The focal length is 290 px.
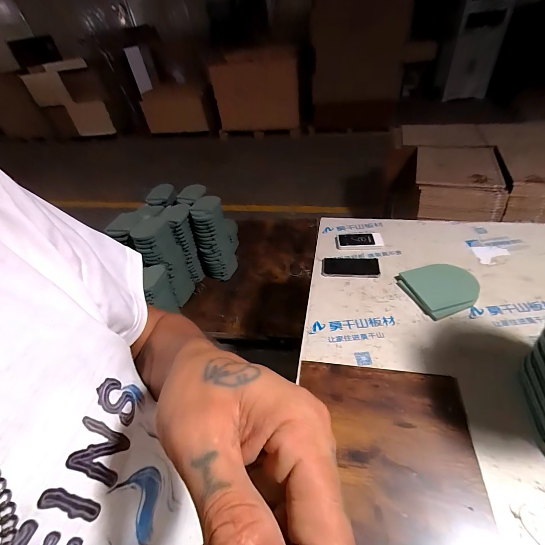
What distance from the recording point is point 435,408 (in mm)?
575

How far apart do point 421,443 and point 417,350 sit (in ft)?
0.669

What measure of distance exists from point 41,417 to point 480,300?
2.914 feet

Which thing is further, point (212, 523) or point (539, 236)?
point (539, 236)

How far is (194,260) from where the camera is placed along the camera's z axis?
1.848 m

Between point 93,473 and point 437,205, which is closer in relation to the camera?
point 93,473

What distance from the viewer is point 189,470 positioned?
0.334 ft

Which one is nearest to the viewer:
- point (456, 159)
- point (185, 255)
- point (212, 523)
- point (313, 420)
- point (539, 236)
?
point (212, 523)

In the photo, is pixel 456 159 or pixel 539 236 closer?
pixel 539 236

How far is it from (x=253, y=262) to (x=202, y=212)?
52.5 cm

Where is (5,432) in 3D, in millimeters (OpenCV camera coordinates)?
(-133, 80, 144)

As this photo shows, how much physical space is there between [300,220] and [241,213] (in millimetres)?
621

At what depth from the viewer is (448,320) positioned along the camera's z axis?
2.374 ft

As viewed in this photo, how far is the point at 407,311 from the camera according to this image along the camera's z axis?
0.758 metres

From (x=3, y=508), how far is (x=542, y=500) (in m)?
0.692

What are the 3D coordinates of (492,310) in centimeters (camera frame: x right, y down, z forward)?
(55.4, 9.5, 72.6)

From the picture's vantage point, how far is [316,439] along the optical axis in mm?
110

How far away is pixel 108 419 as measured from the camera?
192mm

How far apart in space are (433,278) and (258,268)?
4.174 feet

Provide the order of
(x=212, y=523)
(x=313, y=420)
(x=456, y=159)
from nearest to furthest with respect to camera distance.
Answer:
(x=212, y=523) → (x=313, y=420) → (x=456, y=159)

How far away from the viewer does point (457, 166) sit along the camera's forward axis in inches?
49.78

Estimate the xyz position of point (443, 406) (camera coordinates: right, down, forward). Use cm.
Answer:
(33.9, 26.6, 57.4)

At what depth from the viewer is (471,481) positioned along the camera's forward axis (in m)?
0.487
